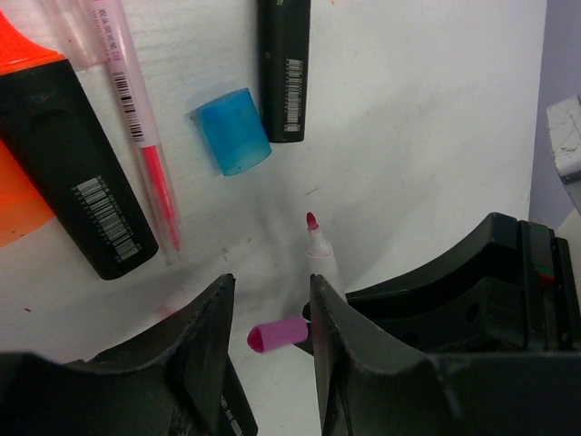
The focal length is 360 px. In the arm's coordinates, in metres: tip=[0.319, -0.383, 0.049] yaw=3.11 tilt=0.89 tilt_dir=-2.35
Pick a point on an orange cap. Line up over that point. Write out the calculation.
Orange cap: pixel (21, 54)
Spot straight below the gripper: (229, 256)
Error right in the picture: about -0.074 m
Error up in the picture: about 0.080 m
Picture right, in the arm's axes = (cos(yaw), sin(yaw)) = (cos(3.11), sin(3.11)) = (-1.000, 0.032)
Picture up, in the arm's axes = (-sin(yaw), cos(yaw)) = (-0.032, -1.000)
Move = error right * picture right + error up * picture up = -0.074 * (-1.000, 0.032) + 0.080 * (-0.032, -1.000) = (0.071, -0.082) m
New position = tip + move = (0.319, -0.383) + (0.071, -0.082) = (0.390, -0.465) m
Distance to move = sqrt(0.071^2 + (-0.082)^2) = 0.108 m
Lined up before the move (within 0.02 m)? 0.108 >= 0.02, so no
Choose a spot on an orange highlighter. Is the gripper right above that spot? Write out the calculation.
Orange highlighter: pixel (51, 131)
Spot straight below the gripper: (229, 256)
Error right in the picture: about -0.069 m
Error up in the picture: about 0.060 m
Picture right, in the arm's axes = (cos(yaw), sin(yaw)) = (cos(3.11), sin(3.11)) = (-1.000, 0.032)
Picture up, in the arm's axes = (-sin(yaw), cos(yaw)) = (-0.032, -1.000)
Move = error right * picture right + error up * picture up = -0.069 * (-1.000, 0.032) + 0.060 * (-0.032, -1.000) = (0.067, -0.062) m
New position = tip + move = (0.319, -0.383) + (0.067, -0.062) = (0.386, -0.445) m
Distance to move = sqrt(0.067^2 + (-0.062)^2) = 0.091 m
Lined up (within 0.02 m)? 0.091 >= 0.02, so no
